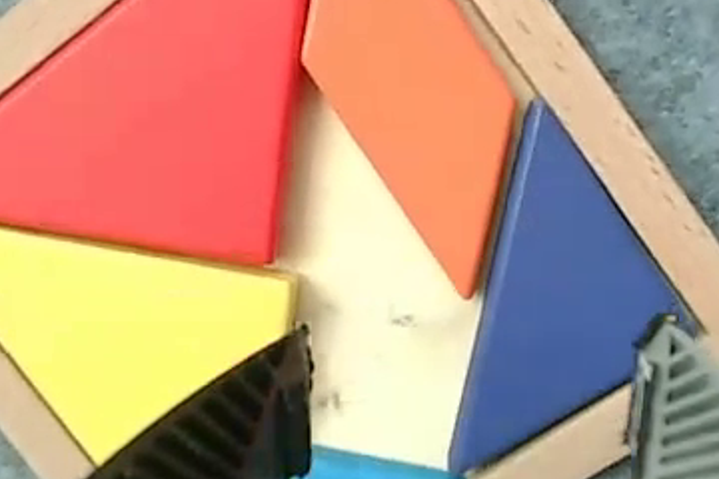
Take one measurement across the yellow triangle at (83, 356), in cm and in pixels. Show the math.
True size: about 3.5 cm
Edges: (71, 435), (102, 246)
Size in the image = sqrt((102 - 71)^2 + (435 - 246)^2) = 192 px
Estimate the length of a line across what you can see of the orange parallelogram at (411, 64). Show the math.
True size: about 2.5 cm
Edges: (336, 113), (470, 27)
Size in the image = sqrt((470 - 336)^2 + (113 - 27)^2) = 159 px
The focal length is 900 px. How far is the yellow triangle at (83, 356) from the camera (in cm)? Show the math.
Distance from the camera = focal length * true size / size in the image = 900 * 3.5 / 192 = 16.4 cm
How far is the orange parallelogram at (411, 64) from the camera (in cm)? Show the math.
Distance from the camera = focal length * true size / size in the image = 900 * 2.5 / 159 = 14.2 cm
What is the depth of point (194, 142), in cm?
14.7
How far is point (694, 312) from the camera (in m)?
0.15
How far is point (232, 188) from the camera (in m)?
0.15
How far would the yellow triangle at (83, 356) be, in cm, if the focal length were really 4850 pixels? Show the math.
Distance from the camera = focal length * true size / size in the image = 4850 * 3.5 / 192 = 88.4 cm
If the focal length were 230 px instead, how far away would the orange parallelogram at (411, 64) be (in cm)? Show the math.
Distance from the camera = focal length * true size / size in the image = 230 * 2.5 / 159 = 3.6 cm
